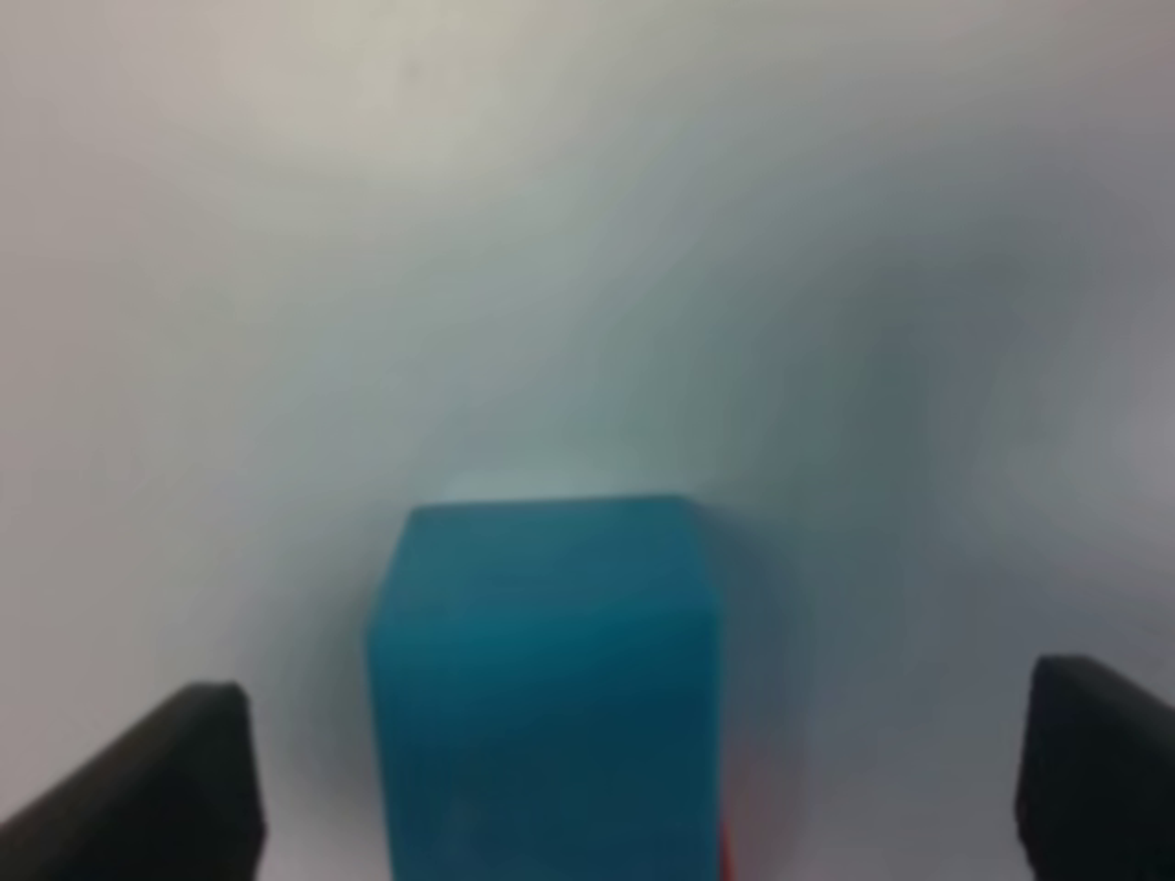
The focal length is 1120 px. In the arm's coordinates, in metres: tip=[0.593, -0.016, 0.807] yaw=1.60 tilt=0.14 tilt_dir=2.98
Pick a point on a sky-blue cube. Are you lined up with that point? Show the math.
Sky-blue cube: at (542, 698)
Going straight down, the gripper lands at: (614, 719)
Offset right in the picture: about -0.008 m
Offset up in the picture: about 0.003 m
Picture right, in the arm's axes = (cos(yaw), sin(yaw)) = (cos(1.60), sin(1.60)) = (-0.029, 1.000)
Picture up, in the arm's axes = (-sin(yaw), cos(yaw)) = (-1.000, -0.029)
Move = offset right * picture right + offset up * picture up = -0.008 * (-0.029, 1.000) + 0.003 * (-1.000, -0.029) = (-0.003, -0.008) m
Target = tip + move = (0.593, -0.016) + (-0.003, -0.008) = (0.590, -0.024) m
Distance to move = sqrt((-0.003)^2 + (-0.008)^2) = 0.009 m
Lined up (within 0.02 m)? 0.009 < 0.02, so yes
